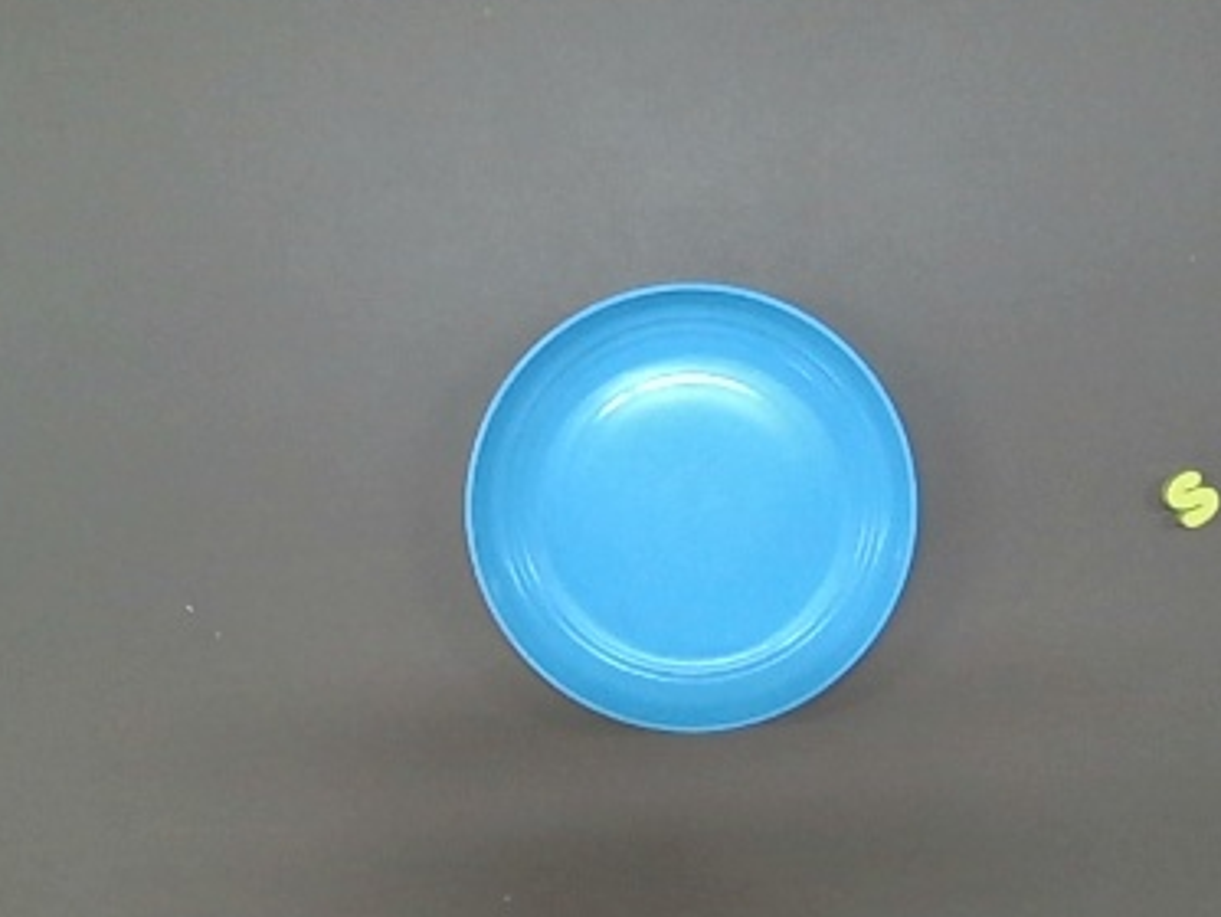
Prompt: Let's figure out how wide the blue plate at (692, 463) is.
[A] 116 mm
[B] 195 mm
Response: B

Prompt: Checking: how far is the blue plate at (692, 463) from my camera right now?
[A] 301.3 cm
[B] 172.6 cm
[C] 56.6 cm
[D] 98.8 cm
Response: C

